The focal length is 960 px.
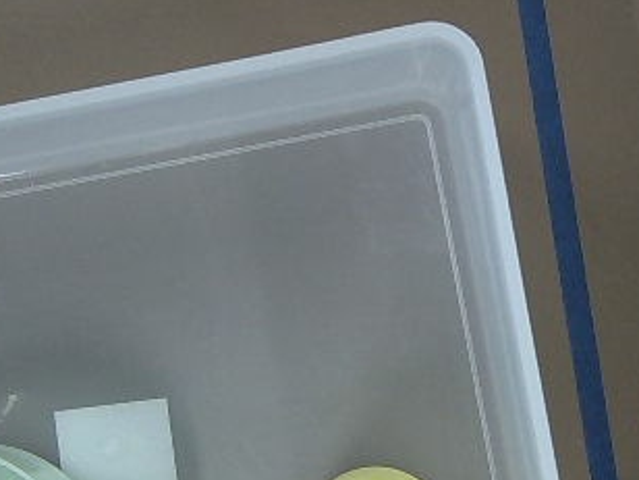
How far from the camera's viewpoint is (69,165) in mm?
385

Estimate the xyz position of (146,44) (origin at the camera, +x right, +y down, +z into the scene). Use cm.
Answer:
(-6.8, -7.7, 38.2)

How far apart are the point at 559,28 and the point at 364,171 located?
93 mm

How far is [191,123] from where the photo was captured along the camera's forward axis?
37.4 cm

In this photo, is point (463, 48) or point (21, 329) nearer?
point (463, 48)

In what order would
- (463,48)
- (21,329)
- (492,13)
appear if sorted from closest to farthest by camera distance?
(463,48)
(492,13)
(21,329)

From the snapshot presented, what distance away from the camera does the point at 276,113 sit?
1.224 ft

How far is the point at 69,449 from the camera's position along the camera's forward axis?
1.288 ft

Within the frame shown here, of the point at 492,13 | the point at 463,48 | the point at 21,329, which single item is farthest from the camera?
the point at 21,329

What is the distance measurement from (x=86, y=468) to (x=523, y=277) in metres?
0.188

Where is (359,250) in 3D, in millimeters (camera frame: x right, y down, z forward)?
(16, 4, 375)

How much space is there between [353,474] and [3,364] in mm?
147

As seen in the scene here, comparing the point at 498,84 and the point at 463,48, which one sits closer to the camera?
the point at 463,48

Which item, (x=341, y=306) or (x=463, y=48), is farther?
(x=341, y=306)

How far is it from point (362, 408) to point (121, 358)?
3.82 inches

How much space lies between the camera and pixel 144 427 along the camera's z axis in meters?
0.388

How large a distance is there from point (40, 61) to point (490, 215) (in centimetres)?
20.5

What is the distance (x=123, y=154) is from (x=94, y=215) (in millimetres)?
27

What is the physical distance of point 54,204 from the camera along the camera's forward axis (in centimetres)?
38.7

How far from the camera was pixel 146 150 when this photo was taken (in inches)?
15.02

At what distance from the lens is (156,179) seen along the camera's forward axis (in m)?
0.383

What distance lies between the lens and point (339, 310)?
1.238 feet

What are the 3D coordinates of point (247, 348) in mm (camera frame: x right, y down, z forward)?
(-28, 42, 382)
